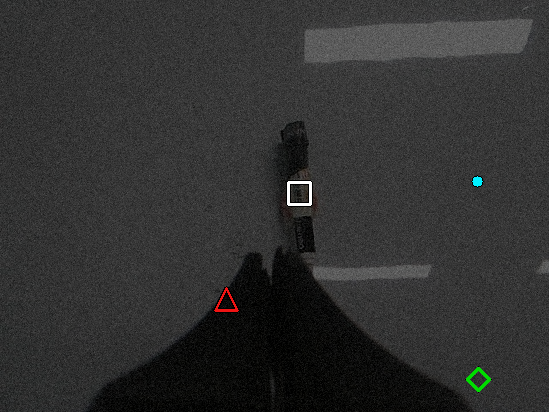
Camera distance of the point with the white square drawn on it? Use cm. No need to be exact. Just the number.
33
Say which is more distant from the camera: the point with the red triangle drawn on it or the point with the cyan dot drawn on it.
point with the cyan dot drawn on it
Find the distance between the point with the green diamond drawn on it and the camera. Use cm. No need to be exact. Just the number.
32
